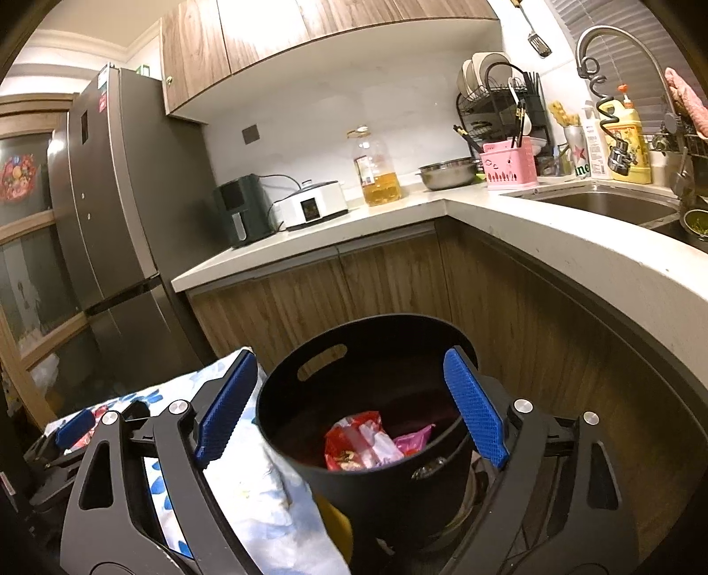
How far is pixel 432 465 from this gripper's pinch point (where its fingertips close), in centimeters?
12.3

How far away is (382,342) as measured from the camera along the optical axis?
35.2cm

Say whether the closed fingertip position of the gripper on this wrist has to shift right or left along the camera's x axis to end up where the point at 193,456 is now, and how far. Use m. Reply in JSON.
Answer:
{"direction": "left", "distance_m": 0.045}

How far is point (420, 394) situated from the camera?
34.9 cm

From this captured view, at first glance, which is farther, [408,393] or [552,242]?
[408,393]

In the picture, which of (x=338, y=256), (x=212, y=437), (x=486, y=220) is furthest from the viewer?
(x=338, y=256)

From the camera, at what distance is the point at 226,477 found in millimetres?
226

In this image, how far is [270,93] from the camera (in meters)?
1.08

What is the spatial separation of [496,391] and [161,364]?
1.15 meters

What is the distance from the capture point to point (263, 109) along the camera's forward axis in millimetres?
1121

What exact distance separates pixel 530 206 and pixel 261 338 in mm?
884

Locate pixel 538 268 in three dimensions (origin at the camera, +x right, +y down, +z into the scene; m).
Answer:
(0.269, -0.018, 0.319)

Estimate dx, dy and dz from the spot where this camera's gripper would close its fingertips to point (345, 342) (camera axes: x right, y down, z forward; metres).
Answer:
(-0.008, 0.046, 0.227)

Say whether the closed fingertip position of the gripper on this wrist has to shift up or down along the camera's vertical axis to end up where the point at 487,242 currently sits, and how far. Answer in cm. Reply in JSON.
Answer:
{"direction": "up", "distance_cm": 12.0}

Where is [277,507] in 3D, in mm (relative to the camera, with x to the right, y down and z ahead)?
(-73, 227, 192)

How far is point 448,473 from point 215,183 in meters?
1.52

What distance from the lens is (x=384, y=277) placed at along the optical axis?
799 mm

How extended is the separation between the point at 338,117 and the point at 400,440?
1.29 meters

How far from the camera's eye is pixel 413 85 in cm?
103.3

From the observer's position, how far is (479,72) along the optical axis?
690mm

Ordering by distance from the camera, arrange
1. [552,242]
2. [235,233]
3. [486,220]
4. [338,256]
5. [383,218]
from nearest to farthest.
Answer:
1. [552,242]
2. [486,220]
3. [383,218]
4. [338,256]
5. [235,233]

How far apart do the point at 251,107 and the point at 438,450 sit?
4.981ft

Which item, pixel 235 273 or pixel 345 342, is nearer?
pixel 345 342

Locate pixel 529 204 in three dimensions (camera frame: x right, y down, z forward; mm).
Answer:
(290, -125, 356)

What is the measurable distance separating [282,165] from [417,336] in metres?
1.18

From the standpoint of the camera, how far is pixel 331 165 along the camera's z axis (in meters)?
1.20

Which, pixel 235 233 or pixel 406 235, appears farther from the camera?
pixel 235 233
